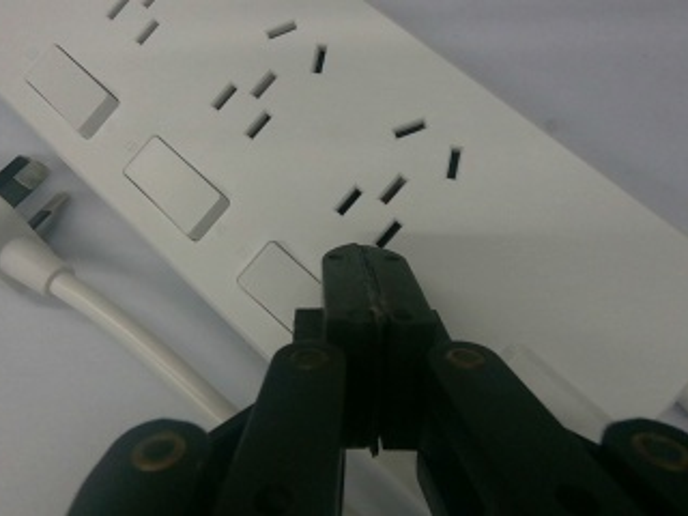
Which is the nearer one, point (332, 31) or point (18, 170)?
point (332, 31)

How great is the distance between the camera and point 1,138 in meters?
0.15

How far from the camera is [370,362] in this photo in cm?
7.5

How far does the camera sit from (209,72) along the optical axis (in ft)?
0.40

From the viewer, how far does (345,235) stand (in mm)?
113

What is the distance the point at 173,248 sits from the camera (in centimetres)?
11.8

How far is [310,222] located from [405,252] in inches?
0.94

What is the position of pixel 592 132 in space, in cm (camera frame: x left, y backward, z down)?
(-7.0, -13.5, -3.6)

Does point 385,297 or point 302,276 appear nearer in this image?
point 385,297

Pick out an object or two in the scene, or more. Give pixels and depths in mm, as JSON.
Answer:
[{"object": "flat white plastic power strip", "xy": [510, 203], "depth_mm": 110}]

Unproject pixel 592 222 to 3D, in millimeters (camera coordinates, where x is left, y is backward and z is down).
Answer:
(-56, -108, -8)

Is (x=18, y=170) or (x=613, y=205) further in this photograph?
(x=18, y=170)

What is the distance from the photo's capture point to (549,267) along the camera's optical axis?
0.352 ft

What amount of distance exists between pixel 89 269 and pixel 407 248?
0.339ft

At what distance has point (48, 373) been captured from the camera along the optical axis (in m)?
0.14

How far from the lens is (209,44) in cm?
12.3

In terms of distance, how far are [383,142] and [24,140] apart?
12.7 cm
